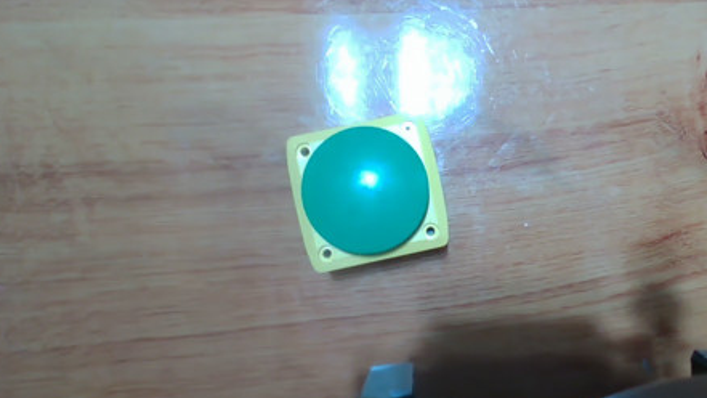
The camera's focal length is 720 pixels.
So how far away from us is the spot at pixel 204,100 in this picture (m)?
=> 0.441 meters
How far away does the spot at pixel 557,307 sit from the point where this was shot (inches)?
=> 16.6 inches
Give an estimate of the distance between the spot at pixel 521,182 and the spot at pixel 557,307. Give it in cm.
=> 7.7 centimeters
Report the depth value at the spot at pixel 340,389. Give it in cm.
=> 43.6 centimeters
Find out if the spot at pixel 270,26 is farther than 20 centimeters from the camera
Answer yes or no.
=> yes
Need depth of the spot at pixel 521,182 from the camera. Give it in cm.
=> 42.3 centimeters
